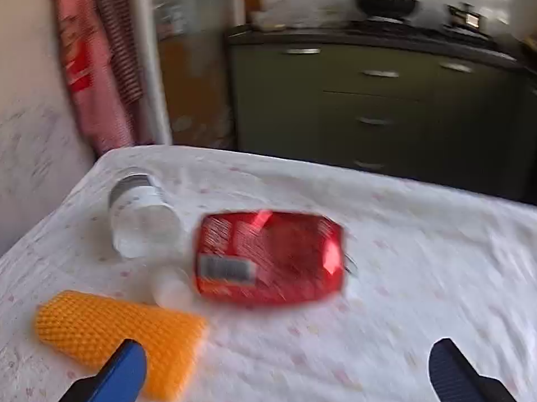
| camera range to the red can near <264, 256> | 0.244 m. |
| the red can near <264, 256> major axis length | 0.106 m. |
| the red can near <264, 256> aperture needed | 0.070 m. |
